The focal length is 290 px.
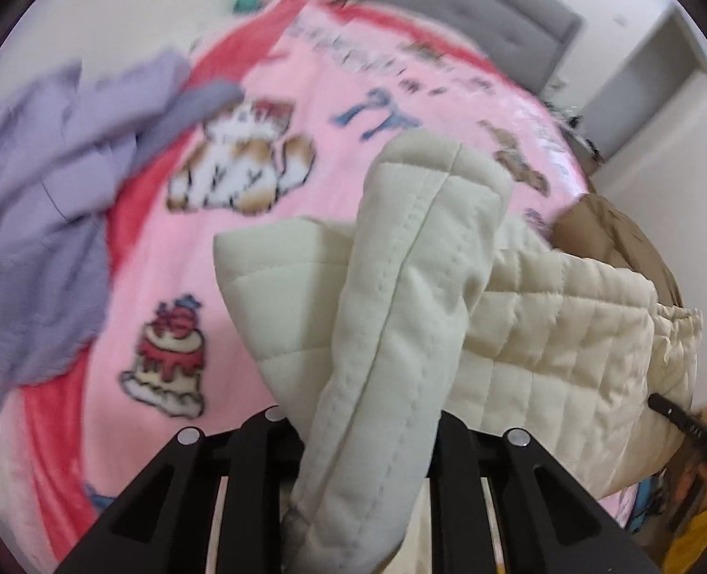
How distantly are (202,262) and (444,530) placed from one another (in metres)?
0.303

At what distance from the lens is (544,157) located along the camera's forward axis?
0.658 meters

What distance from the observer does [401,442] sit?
0.196 feet

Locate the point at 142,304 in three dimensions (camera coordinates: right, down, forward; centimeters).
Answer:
(-21.7, 1.7, 24.0)

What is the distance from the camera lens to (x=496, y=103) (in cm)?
71.9

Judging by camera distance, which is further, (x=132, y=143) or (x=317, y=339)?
(x=132, y=143)

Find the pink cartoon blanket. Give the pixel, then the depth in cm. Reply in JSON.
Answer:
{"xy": [173, 267], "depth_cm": 27.0}

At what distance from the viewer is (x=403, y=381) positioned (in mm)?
66

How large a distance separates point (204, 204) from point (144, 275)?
112mm

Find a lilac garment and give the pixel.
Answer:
(56,186)

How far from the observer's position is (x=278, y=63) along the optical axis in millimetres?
482

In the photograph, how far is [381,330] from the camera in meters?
0.072

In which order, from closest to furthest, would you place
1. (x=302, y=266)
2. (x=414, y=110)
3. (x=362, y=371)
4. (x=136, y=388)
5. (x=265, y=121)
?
1. (x=362, y=371)
2. (x=302, y=266)
3. (x=136, y=388)
4. (x=265, y=121)
5. (x=414, y=110)

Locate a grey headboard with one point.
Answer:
(502,12)

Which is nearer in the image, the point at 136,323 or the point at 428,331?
the point at 428,331

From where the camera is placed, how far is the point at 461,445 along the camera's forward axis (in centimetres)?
6.5

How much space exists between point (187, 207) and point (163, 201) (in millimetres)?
36

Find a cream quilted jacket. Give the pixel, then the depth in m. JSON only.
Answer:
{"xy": [549, 331], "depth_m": 0.145}

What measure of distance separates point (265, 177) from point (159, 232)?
14.9cm

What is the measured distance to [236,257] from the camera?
0.094m

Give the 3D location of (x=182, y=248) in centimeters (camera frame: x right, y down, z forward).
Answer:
(-18.9, -4.3, 28.0)
